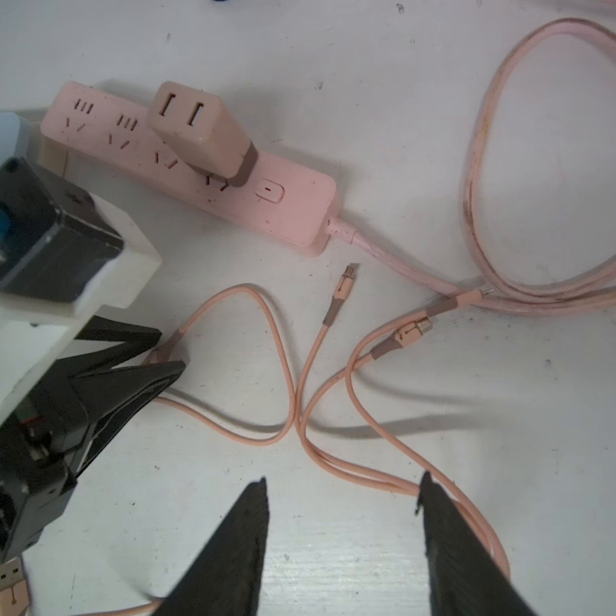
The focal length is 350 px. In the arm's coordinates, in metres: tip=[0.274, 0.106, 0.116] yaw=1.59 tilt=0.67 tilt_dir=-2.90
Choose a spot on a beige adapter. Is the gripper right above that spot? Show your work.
Beige adapter: at (197, 138)
Spot straight below the gripper: (375, 436)
Gap right in the picture: about -0.081 m
Gap up in the picture: about 0.141 m
Picture right, in the arm's axes = (cos(yaw), sin(yaw)) = (cos(1.59), sin(1.59)) = (-0.019, 1.000)
Picture up, in the arm's axes = (-sin(yaw), cos(yaw)) = (-1.000, -0.019)
Move = gap right * picture right + gap up * picture up = -0.081 * (-0.019, 1.000) + 0.141 * (-1.000, -0.019) = (-0.139, -0.084) m
Goal = tip + move = (0.274, 0.106) + (-0.139, -0.084) = (0.135, 0.022) m
Distance to move = sqrt((-0.139)^2 + (-0.084)^2) = 0.162 m
Lined up (within 0.02 m)? 0.162 >= 0.02, so no
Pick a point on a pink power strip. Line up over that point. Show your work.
Pink power strip: at (271, 207)
Spot straight below the gripper: (375, 436)
Gap right in the picture: about -0.059 m
Gap up in the picture: about 0.125 m
Picture right, in the arm's axes = (cos(yaw), sin(yaw)) = (cos(1.59), sin(1.59)) = (-0.019, 1.000)
Picture up, in the arm's axes = (-sin(yaw), cos(yaw)) = (-1.000, -0.019)
Move = gap right * picture right + gap up * picture up = -0.059 * (-0.019, 1.000) + 0.125 * (-1.000, -0.019) = (-0.124, -0.061) m
Goal = tip + move = (0.274, 0.106) + (-0.124, -0.061) = (0.150, 0.045) m
Distance to move = sqrt((-0.124)^2 + (-0.061)^2) = 0.138 m
Lined up already (within 0.02 m)? 0.138 >= 0.02, so no
